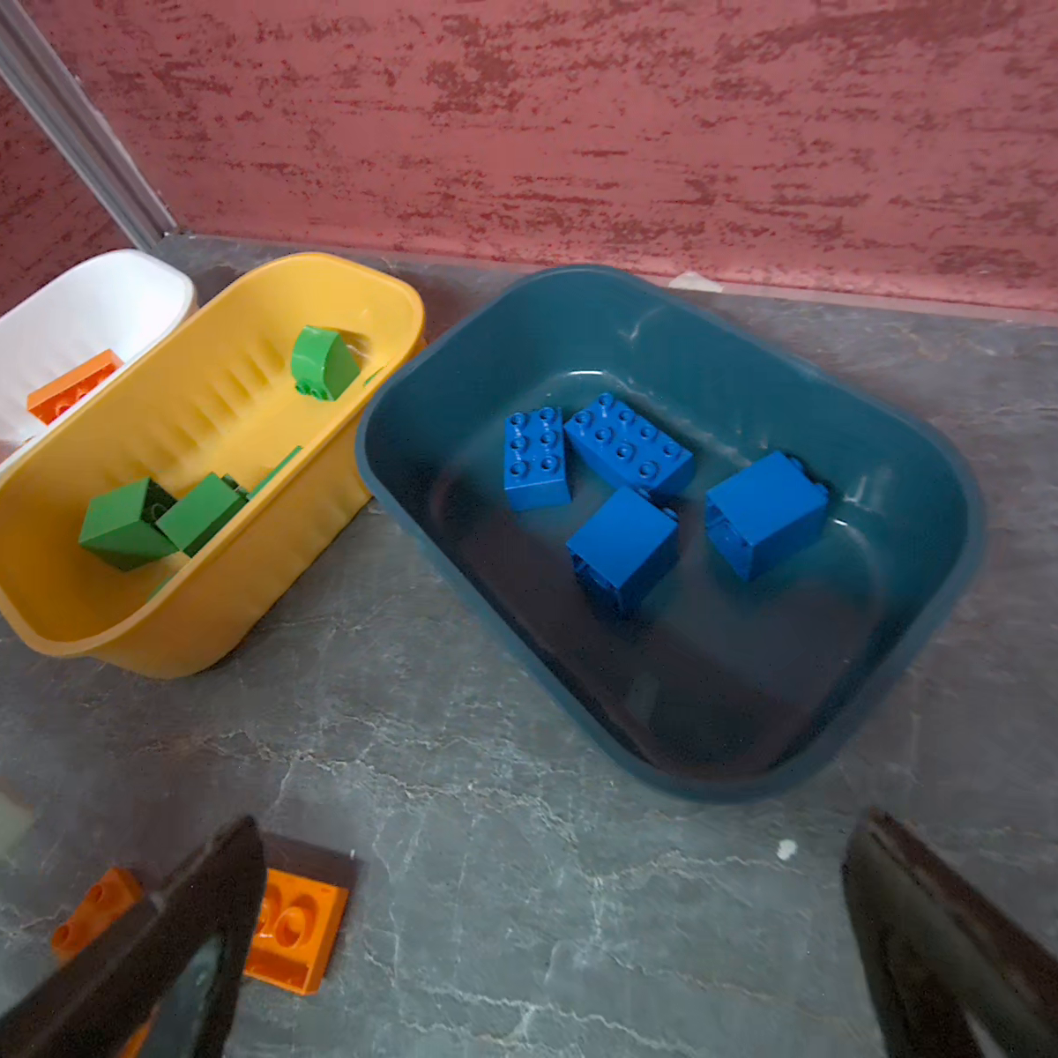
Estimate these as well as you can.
Sliding the blue lego seen at (618, 438) toward the green lego seen at (118, 531)? Push it left or right, as the camera sees it?
left

In Hebrew reading order, which of the blue lego seen at (618, 438) or the green lego seen at (118, 531) would be read last?
the green lego

Suppose the lens faces south horizontally: is the blue brick seen at (764, 509) more to the west or east of the image centre?
west

